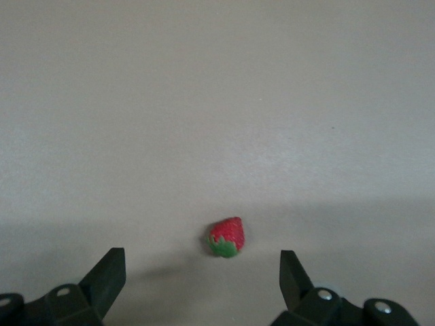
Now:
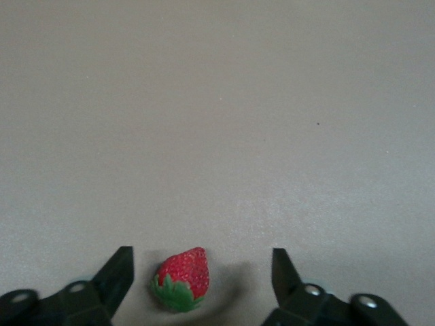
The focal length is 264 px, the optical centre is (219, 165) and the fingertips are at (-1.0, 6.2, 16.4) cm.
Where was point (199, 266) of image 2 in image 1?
[240, 230]
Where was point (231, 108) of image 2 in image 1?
[267, 108]
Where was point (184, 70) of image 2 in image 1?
[233, 69]
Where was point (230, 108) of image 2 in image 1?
[266, 108]
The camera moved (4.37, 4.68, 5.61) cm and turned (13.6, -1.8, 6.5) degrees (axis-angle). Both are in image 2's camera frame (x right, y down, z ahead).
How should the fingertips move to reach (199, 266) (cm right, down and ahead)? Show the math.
Match in image 1: (240, 230)
Lens distortion: small
With the camera's turn undone = (240, 230) rotated by (-13.6, 1.8, -6.5) degrees = (262, 299)
Disparity in x = 262 - 199 = 63 px
Pixels from centre = 262 - 219 = 43 px
Depth = (focal length * move right - pixels from centre * move ahead) / disparity = (264 * 4.37 - 43 * 5.61) / 63 = (1153.68 - 241.23) / 63 = 912.45 / 63 = 14.5 cm
Right of the camera = (x - centre x) * depth / focal length = (199 - 219) * 14.5 / 264 = -1.1 cm
Down from the camera = (y - centre y) * depth / focal length = (266 - 165) * 14.5 / 264 = 5.5 cm
Offset = (right, down, depth) - fingertips = (-1.1, 5.5, 14.5) - (-1.0, 6.2, 16.4) = (-0.1, -0.7, -1.9) cm
Between the fingers? yes
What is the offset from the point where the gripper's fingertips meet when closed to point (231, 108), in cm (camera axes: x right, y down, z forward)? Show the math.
Match in image 1: (267, 108)
Lens distortion: small
With the camera's turn undone = (267, 108) rotated by (-13.6, 1.8, -6.5) degrees = (271, 166)
Disparity in y = 166 - 108 = 58 px
Pixels from centre = 166 - 165 = 1 px
Depth = (focal length * move down - pixels from centre * move ahead) / disparity = (264 * 4.68 - 1 * 5.61) / 58 = (1235.52 - 5.61) / 58 = 1229.91 / 58 = 21.2 cm
Right of the camera = (x - centre x) * depth / focal length = (231 - 219) * 21.2 / 264 = 1.0 cm
Down from the camera = (y - centre y) * depth / focal length = (108 - 165) * 21.2 / 264 = -4.6 cm
Offset = (right, down, depth) - fingertips = (1.0, -4.6, 21.2) - (-1.0, 6.2, 16.4) = (2.0, -10.8, 4.8) cm
Between the fingers? no
